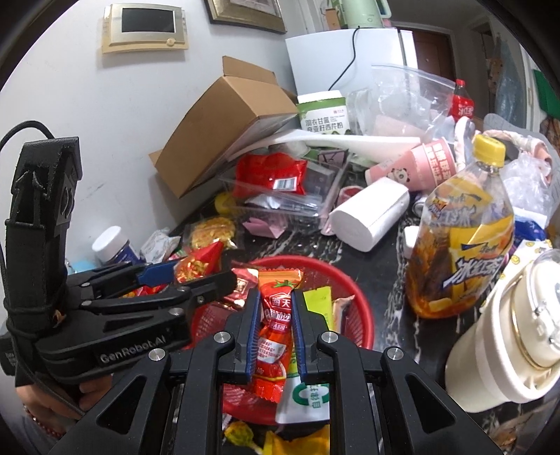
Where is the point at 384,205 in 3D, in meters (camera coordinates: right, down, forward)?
(0.161, -0.050, 0.287)

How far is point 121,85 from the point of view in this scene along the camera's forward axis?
274mm

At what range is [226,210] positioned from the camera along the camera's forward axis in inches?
16.22

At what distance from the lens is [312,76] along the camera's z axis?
0.672m

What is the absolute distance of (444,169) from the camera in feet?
0.870

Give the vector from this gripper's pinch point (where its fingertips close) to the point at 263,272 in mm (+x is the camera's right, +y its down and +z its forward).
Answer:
(-9, -16, 6)

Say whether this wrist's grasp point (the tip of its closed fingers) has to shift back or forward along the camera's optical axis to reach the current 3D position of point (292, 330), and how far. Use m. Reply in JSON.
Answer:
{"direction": "back", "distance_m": 0.026}

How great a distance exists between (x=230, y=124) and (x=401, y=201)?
0.938ft

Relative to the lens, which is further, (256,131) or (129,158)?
(129,158)

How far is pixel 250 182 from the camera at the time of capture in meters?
0.389

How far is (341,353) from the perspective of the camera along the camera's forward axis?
6.6cm

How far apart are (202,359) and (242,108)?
0.292 meters

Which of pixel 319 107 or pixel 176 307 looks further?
pixel 319 107

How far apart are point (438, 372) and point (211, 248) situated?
10.09 inches

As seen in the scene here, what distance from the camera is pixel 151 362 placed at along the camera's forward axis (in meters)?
0.057

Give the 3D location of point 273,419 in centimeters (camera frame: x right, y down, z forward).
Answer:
(-0.2, 13.4, 11.8)

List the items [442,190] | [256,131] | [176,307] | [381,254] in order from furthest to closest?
[256,131] > [381,254] > [442,190] > [176,307]

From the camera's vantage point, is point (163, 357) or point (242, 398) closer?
point (163, 357)

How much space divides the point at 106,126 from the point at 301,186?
0.406m

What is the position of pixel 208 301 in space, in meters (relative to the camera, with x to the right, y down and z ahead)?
(-0.043, 0.040, 0.130)

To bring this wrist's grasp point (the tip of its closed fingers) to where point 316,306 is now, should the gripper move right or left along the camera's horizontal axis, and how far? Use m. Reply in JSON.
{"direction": "right", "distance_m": 0.037}

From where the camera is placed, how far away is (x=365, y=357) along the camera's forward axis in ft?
0.217

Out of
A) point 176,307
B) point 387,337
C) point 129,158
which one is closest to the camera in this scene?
point 176,307

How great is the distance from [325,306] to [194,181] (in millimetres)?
306

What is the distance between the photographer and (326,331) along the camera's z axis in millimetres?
78

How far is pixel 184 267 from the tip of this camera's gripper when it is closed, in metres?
0.070

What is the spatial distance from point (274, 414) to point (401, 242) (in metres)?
0.296
